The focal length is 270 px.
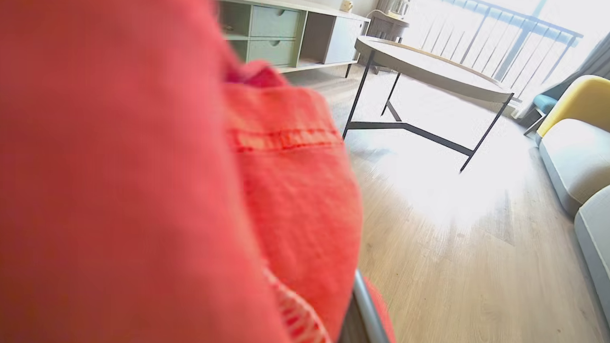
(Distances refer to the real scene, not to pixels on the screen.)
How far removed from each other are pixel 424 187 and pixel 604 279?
26.82 inches

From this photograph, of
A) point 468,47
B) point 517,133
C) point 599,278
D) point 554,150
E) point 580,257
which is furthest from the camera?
point 468,47

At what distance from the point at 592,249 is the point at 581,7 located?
2.673 metres

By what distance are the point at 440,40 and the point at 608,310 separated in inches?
116.13

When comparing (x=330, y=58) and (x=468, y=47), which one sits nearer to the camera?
(x=330, y=58)

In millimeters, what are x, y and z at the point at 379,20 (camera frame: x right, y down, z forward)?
(764, -1545, 2737)

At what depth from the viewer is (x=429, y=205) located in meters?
1.112

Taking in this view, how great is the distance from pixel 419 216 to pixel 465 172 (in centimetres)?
60.0

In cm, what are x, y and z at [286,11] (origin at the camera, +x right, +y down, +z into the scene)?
(-9.9, -88.7, 150.3)

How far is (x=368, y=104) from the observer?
2.022 metres

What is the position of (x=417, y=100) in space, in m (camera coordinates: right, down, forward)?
(1.000, -0.631, 2.372)

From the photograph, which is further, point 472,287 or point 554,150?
point 554,150

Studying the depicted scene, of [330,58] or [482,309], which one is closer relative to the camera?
[482,309]

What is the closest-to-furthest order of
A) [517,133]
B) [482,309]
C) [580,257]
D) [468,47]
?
[482,309], [580,257], [517,133], [468,47]

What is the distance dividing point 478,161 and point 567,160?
49.6 centimetres

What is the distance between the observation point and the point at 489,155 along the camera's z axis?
173.1cm

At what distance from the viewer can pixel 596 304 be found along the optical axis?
83.5 cm

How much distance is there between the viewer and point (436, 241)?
3.089 feet

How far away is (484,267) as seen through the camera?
2.897 ft

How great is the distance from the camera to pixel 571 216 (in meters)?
1.273

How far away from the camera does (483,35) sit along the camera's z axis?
2771mm

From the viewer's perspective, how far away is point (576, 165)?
135.3 cm

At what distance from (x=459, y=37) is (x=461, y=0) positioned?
1.174 ft
